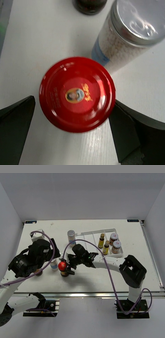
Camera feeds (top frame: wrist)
[request] How far forward, along the gripper's axis, is the silver-capped shaker at (138, 31) from the tips of the jaws, in centimeters?
[reply] 2.3 centimetres
[request] Robot, is the red-lidded jar at (77, 94) under 7 centimetres from your finger tips? (yes/no)
[reply] yes
[request] How far left/right must the TCP travel to sit in line with the silver-capped shaker at (138, 31), in centimeters?
[reply] right 5.7 centimetres
